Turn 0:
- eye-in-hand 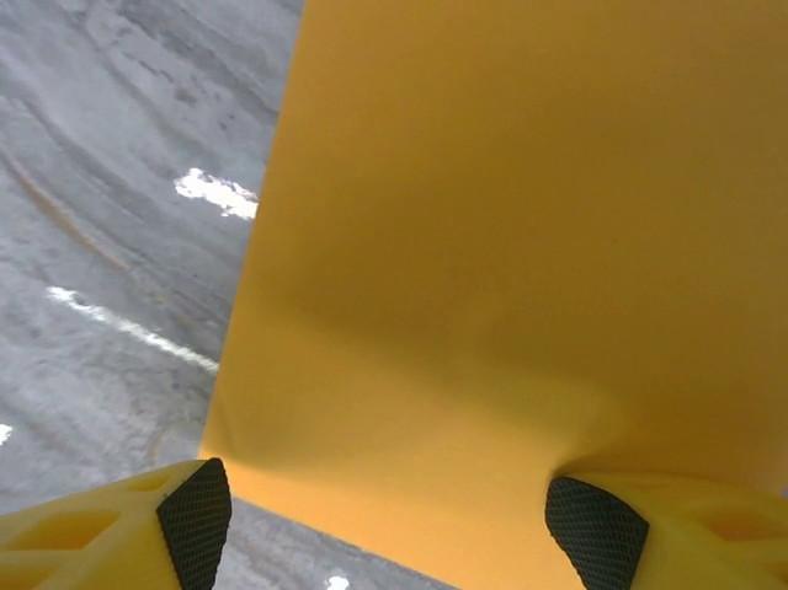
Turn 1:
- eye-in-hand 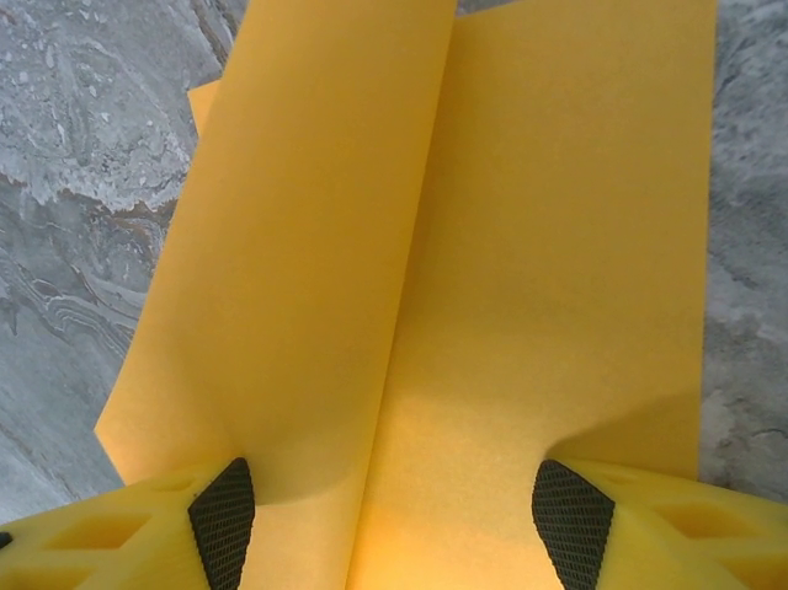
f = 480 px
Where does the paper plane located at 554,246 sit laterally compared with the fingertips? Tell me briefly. For the paper plane located at 554,246: 2.5 centimeters right.
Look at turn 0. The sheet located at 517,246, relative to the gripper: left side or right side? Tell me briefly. From what I can see, right.
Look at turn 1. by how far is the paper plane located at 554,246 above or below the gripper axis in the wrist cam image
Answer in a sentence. Nudge it 4.6 centimeters up.
